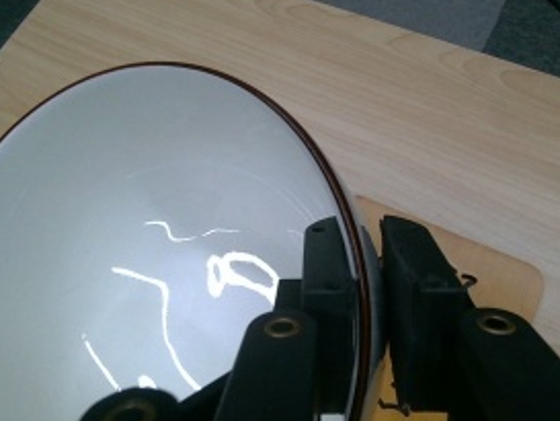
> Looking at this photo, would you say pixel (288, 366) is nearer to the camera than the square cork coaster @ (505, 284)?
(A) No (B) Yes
B
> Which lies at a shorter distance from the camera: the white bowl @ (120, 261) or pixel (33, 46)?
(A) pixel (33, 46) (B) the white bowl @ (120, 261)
B
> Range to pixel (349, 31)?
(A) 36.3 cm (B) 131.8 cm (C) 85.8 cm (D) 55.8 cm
A
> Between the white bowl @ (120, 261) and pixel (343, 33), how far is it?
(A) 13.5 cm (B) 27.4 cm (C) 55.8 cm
B
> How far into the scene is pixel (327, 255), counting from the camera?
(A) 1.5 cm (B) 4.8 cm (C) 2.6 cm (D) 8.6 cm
D
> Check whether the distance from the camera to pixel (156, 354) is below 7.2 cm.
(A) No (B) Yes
A
